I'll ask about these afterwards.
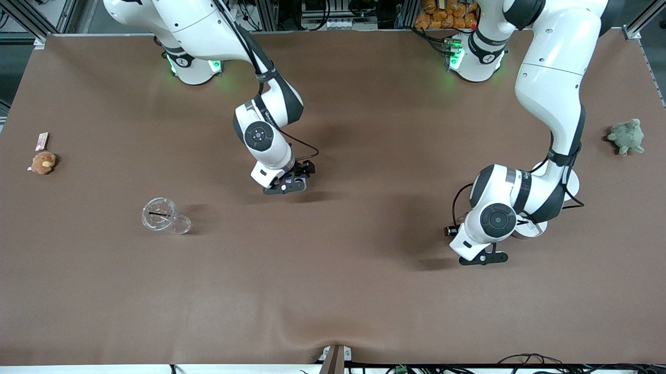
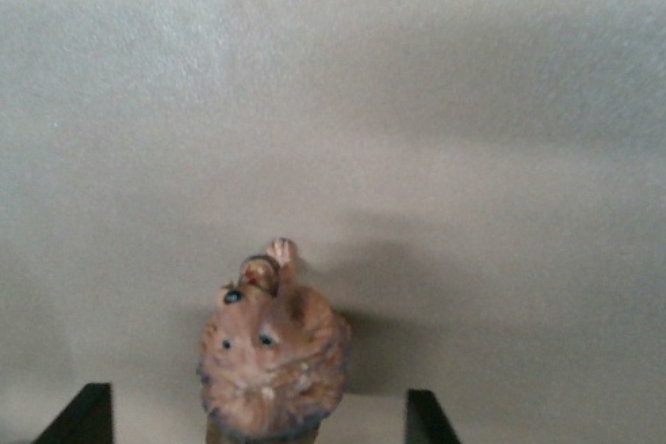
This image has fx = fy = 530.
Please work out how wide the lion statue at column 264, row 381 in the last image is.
Roughly 35 mm
